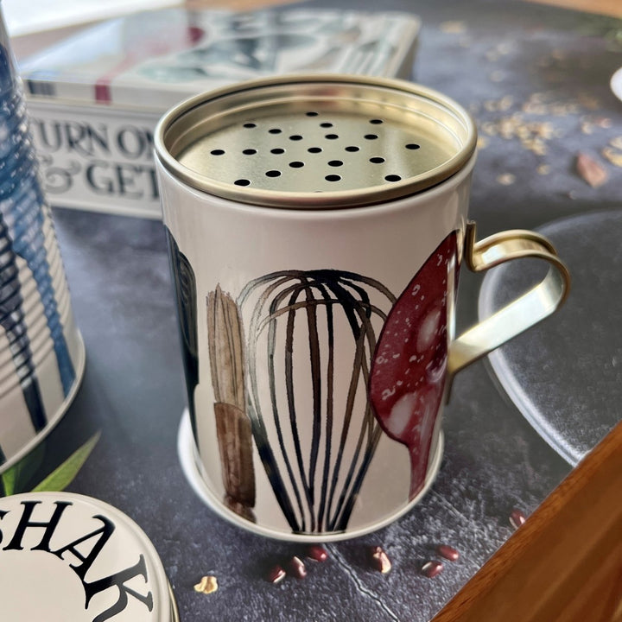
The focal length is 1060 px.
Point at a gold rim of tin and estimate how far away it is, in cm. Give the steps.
Location: (301, 100)
Opposite edges: (154, 136), (475, 131)
Apparent size = √((475 − 154)² + (136 − 131)²) = 321 px
Real size ≈ 7.7 cm
Depth = focal length × real size / apparent size = 1060 × 7.7 / 321 = 25.4 cm
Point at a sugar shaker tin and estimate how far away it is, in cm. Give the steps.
Location: (324, 292)
Opposite edges: (317, 541), (334, 74)
Apparent size = √((334 − 317)² + (541 − 74)²) = 467 px
Real size ≈ 10.9 cm
Depth = focal length × real size / apparent size = 1060 × 10.9 / 467 = 24.7 cm
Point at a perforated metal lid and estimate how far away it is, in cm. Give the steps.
Location: (315, 140)
Opposite edges: (155, 142), (473, 137)
Apparent size = √((473 − 155)² + (142 − 137)²) = 318 px
Real size ≈ 7.6 cm
Depth = focal length × real size / apparent size = 1060 × 7.6 / 318 = 25.3 cm
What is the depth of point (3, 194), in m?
0.260
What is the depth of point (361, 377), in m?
0.243
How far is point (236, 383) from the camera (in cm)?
24.8
